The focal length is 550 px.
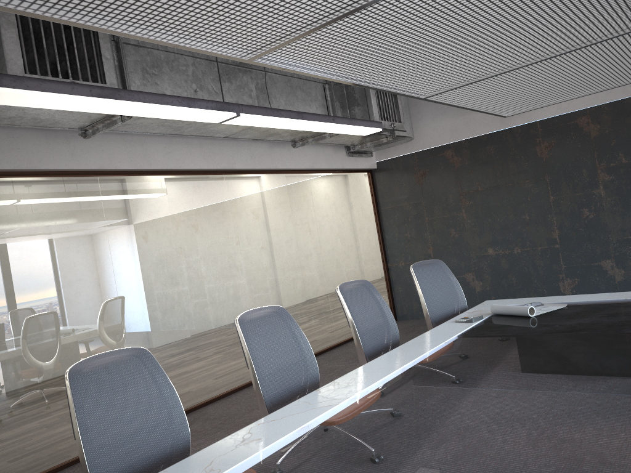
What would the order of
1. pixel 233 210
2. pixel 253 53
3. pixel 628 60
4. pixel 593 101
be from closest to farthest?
1. pixel 253 53
2. pixel 628 60
3. pixel 233 210
4. pixel 593 101

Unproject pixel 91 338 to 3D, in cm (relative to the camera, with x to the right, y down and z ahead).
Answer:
(-195, 89, 475)

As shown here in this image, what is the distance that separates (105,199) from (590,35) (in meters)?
4.08

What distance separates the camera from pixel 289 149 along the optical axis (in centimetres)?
702

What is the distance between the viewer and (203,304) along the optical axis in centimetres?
575

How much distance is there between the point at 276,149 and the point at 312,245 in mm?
1371

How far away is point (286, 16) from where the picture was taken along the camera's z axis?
1.98m

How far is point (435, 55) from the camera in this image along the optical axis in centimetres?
276

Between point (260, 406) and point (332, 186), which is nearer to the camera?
point (260, 406)

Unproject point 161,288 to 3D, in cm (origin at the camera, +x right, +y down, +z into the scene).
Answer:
(-152, 51, 538)

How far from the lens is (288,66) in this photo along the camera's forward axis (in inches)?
98.7

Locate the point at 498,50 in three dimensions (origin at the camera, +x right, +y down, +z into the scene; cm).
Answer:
(95, -97, 284)

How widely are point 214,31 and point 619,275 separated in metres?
6.35

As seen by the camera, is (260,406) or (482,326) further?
(482,326)

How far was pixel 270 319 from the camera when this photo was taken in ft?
10.1

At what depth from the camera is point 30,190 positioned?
14.8 ft

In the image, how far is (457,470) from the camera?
5.39 ft

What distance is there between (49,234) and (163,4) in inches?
135

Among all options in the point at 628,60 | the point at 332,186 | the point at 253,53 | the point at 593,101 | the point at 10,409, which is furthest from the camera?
the point at 332,186

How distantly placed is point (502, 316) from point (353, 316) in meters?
1.08

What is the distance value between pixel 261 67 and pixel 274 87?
0.23m

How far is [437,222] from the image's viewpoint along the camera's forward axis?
26.6ft
